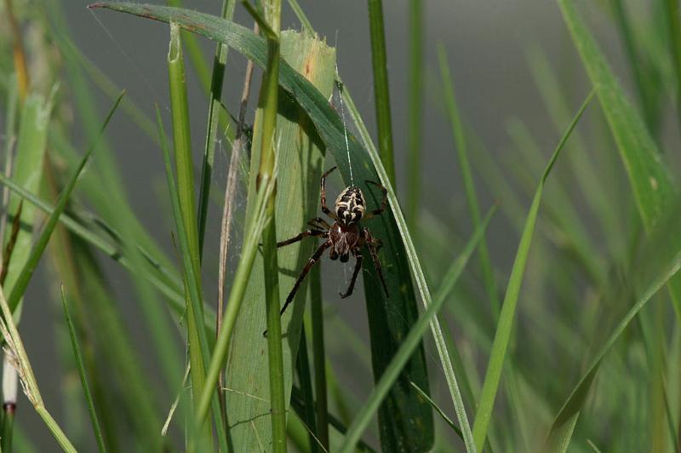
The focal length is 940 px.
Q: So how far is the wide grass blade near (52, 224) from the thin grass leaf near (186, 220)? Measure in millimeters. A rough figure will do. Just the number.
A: 28
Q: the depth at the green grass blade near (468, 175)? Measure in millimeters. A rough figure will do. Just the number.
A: 189
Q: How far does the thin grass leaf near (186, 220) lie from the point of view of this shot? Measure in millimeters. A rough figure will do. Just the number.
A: 150
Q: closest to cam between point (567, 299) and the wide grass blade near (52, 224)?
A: wide grass blade near (52, 224)
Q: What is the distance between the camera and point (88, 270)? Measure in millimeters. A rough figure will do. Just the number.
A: 237
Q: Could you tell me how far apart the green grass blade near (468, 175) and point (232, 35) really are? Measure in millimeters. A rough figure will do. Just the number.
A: 57
